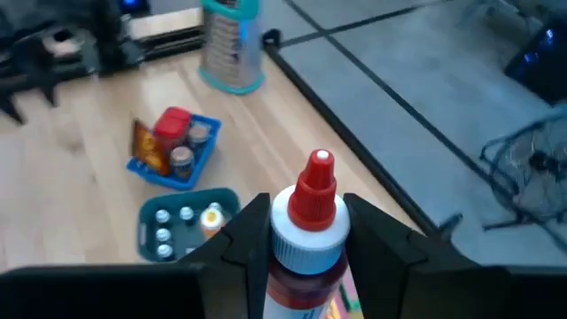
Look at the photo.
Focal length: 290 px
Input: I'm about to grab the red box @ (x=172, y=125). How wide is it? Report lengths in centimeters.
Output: 5.5 cm
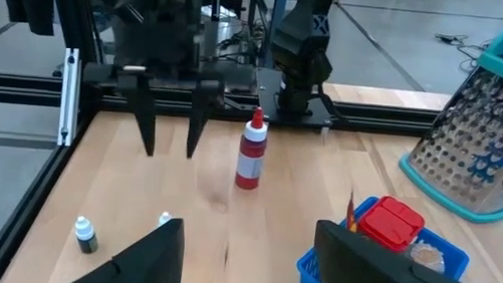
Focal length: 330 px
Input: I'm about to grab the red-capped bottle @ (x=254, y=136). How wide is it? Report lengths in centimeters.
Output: 3.1 cm
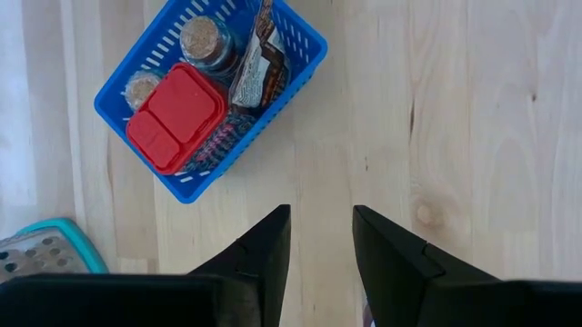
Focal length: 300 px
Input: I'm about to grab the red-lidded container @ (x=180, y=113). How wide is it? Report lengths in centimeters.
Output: 4.6 cm
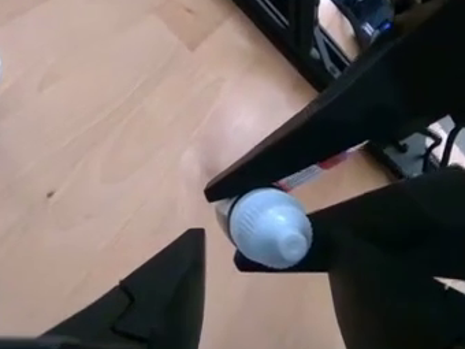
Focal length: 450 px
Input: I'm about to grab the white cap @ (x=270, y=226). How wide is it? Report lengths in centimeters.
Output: 2.0 cm
